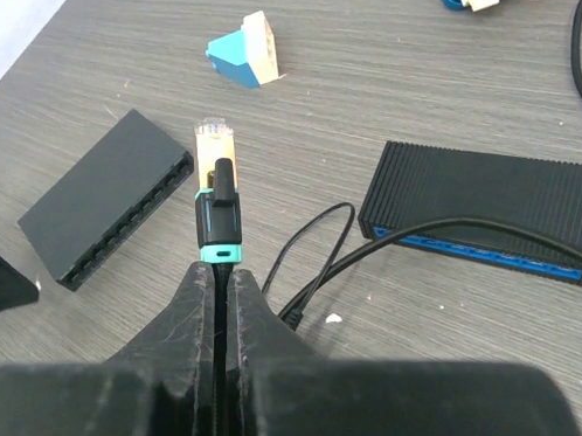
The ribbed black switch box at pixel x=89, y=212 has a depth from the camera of 44.5 cm.
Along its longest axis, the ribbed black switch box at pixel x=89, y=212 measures 15.6 cm.
